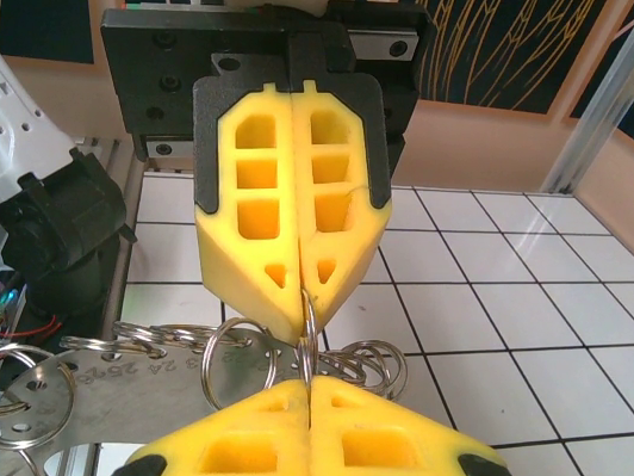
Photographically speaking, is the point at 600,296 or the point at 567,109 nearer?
the point at 600,296

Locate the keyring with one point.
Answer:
(310, 327)

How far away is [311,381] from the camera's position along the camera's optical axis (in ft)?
0.29

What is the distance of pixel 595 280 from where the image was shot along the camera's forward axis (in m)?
0.64

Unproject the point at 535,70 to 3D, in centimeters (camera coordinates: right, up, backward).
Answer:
(33.8, 25.9, -73.4)

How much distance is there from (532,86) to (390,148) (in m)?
0.68

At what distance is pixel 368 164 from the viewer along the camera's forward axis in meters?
0.13

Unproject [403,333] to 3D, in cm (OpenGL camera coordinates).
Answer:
(9.1, -10.1, -50.4)

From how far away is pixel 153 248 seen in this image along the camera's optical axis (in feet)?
1.72

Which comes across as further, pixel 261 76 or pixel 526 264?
pixel 526 264

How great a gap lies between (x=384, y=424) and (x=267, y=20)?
0.12 meters

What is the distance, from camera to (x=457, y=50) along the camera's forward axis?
2.261 feet

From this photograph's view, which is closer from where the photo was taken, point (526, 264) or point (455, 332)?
point (455, 332)

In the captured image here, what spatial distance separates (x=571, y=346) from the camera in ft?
1.76

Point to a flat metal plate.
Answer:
(115, 399)

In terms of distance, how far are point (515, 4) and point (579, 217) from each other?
1.129ft

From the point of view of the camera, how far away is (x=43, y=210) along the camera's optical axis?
33.4 cm

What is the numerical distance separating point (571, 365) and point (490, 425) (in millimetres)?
141

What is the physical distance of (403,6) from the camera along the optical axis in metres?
0.15
